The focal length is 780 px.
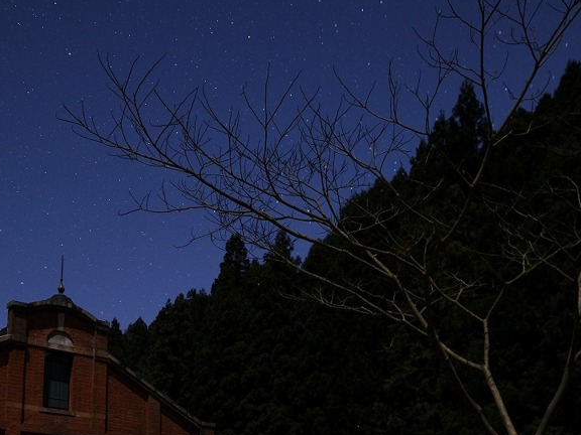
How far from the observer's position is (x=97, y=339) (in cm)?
2969

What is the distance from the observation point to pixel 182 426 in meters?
31.5

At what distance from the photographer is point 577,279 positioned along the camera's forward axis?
39.7 ft

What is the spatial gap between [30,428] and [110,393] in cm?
355

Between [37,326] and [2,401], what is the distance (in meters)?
2.96

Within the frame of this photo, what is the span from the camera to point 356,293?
13.5 meters

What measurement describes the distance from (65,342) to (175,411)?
560cm

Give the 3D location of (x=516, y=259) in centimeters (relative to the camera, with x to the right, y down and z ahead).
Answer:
(404, 76, 1405)

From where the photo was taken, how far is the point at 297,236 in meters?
11.5

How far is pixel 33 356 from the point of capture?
27.8 meters

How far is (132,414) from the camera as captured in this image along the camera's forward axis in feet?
98.6

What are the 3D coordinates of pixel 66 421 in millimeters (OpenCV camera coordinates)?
(-8303, 7557, 28062)

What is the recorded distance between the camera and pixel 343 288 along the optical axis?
1237 centimetres

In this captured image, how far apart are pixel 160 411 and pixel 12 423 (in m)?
6.23

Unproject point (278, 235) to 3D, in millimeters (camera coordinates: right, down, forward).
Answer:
(-198, 302, 13021)

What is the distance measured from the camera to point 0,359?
2703 cm

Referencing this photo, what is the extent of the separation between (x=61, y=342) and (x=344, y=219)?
20055 mm
